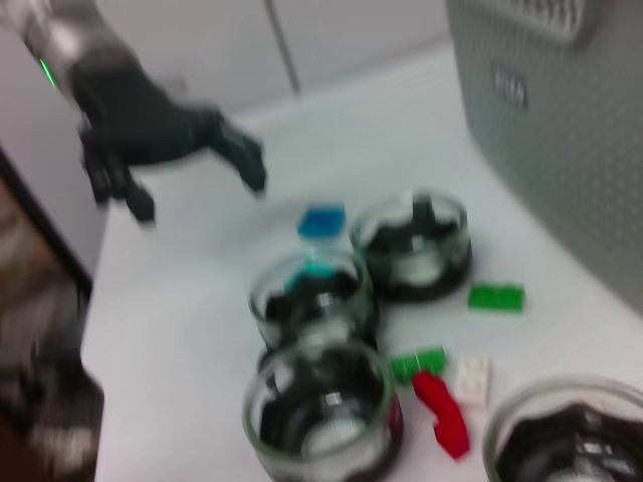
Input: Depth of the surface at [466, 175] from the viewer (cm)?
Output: Roughly 51.1 cm from the viewpoint.
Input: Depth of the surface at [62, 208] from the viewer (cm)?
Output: Roughly 83.7 cm from the viewpoint.
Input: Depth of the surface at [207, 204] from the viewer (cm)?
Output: Roughly 59.7 cm from the viewpoint.
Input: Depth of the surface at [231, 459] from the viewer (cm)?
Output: Roughly 33.6 cm from the viewpoint.
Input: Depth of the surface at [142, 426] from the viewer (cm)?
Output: Roughly 37.5 cm from the viewpoint.
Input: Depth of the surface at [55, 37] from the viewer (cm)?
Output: Roughly 38.6 cm from the viewpoint.
